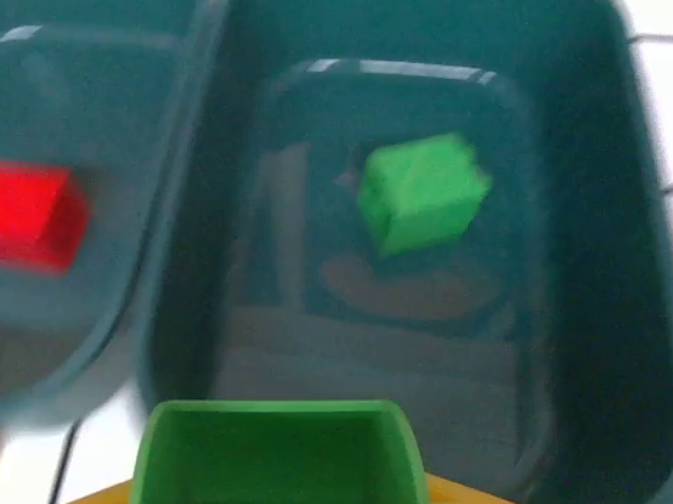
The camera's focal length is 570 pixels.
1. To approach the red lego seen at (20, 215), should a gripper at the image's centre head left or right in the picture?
left
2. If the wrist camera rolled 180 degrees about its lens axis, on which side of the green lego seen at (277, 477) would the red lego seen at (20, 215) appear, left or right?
right
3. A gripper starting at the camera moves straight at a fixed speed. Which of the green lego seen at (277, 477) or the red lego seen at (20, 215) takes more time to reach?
the red lego
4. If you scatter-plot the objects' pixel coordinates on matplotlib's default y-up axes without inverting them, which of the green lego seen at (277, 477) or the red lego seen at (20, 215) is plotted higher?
the green lego
